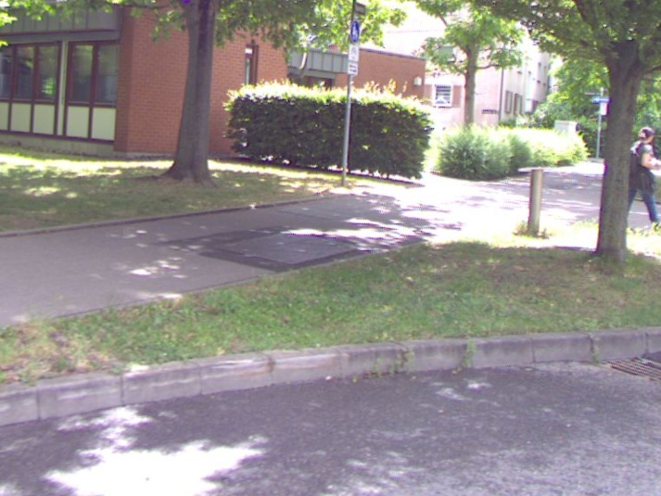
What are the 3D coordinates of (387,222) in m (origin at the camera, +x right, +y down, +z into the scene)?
(0.69, -0.32, 12.10)

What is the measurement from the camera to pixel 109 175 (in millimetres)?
15254

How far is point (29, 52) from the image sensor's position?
24.8 metres

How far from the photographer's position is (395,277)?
8.54 metres

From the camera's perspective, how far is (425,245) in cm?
1039

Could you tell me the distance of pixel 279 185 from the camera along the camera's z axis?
15.6m

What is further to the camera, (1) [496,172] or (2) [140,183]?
(1) [496,172]

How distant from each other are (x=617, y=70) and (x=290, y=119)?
11624mm

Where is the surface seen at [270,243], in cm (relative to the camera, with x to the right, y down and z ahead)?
(-63, -4, 964)

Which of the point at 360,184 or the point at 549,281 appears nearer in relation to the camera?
the point at 549,281

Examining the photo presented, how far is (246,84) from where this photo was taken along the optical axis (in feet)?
69.9

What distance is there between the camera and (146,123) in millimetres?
20535

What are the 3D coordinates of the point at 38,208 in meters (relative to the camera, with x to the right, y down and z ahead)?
(-3.50, -0.42, 10.75)

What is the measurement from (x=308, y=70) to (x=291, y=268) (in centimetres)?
2294

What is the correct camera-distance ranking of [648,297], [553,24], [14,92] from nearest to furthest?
1. [648,297]
2. [553,24]
3. [14,92]

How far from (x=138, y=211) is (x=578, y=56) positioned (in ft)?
17.9

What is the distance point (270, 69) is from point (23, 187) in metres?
11.4

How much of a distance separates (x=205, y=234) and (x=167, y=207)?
2.59 meters

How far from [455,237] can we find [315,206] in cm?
256

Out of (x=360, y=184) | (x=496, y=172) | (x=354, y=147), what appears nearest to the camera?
(x=360, y=184)

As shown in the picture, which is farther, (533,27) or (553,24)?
(533,27)

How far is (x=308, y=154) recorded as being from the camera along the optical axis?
805 inches

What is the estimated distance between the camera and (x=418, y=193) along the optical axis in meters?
16.5
